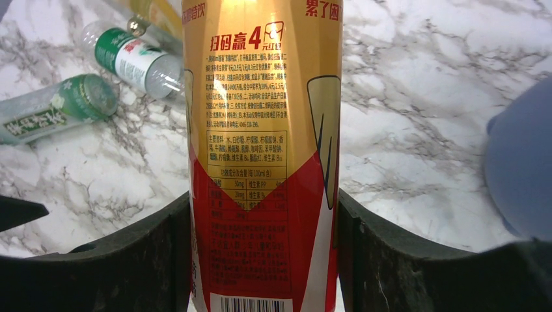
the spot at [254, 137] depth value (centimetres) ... 9.6
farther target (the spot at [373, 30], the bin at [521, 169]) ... spot at [373, 30]
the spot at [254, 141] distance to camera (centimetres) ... 9.6
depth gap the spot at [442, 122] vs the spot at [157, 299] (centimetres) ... 26.7
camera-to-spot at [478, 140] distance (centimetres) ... 34.6
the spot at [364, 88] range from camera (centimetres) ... 37.4
